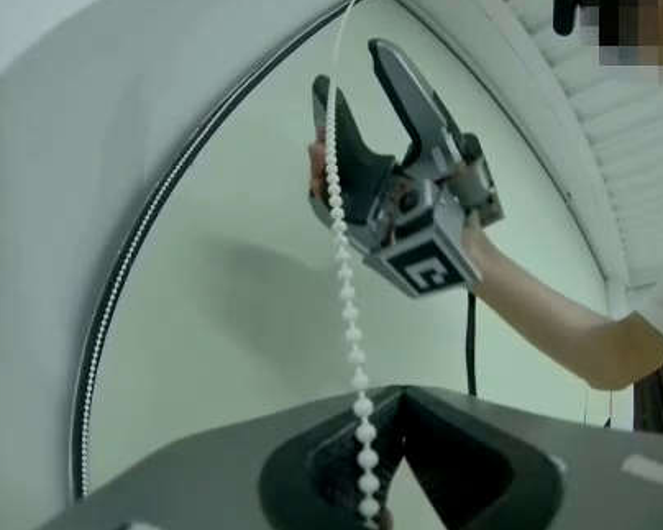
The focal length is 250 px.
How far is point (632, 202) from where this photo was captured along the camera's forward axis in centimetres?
106.7

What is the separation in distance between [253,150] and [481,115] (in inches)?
34.78

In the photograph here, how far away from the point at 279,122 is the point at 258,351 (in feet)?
1.00

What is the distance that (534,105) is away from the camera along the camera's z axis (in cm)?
83.9

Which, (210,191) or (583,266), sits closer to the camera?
(210,191)

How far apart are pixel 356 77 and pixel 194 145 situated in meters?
0.37

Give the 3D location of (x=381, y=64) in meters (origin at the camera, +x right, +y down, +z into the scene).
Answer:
(0.025, -0.136, 0.140)

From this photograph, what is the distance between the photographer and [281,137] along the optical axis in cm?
33.8

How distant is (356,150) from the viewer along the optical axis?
0.20m

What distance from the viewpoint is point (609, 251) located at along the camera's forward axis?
4.789 ft

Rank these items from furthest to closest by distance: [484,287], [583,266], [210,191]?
1. [583,266]
2. [210,191]
3. [484,287]

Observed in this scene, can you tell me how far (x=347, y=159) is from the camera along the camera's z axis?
0.20 metres

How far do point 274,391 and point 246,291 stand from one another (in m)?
0.11

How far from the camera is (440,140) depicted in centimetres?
15.8

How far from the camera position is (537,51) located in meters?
0.72

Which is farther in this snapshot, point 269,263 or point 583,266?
point 583,266

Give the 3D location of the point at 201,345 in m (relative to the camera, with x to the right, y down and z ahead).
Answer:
(-0.130, 0.076, 0.239)

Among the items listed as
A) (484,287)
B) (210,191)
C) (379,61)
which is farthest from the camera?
(210,191)

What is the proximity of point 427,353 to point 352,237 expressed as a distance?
0.26 meters

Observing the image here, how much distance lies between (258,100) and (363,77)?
27.4 cm

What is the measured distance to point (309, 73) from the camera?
0.40 metres

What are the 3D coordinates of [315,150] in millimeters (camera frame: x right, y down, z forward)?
(-14, -85, 180)
